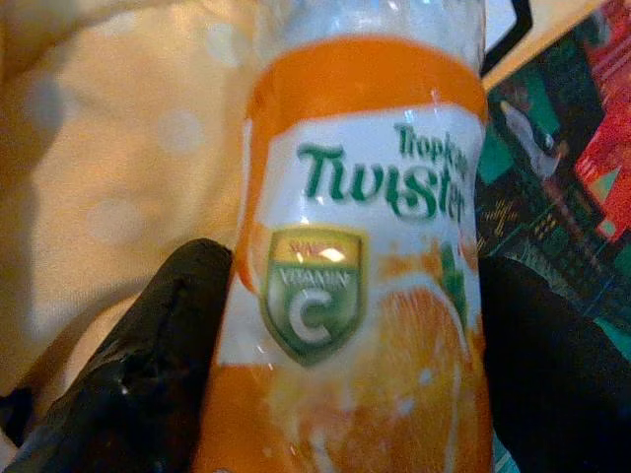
the plastic orange juice bottle located at (365, 277) distance from viewpoint: 63 mm
direct distance the spot at pixel (41, 200)–the spot at pixel (279, 384): 67 mm
the spot at pixel (436, 308) z-depth: 64 mm
distance from camera to the spot at pixel (279, 384): 60 mm
the spot at pixel (139, 212) camera depth: 92 mm
camera depth of the spot at pixel (162, 280): 73 mm
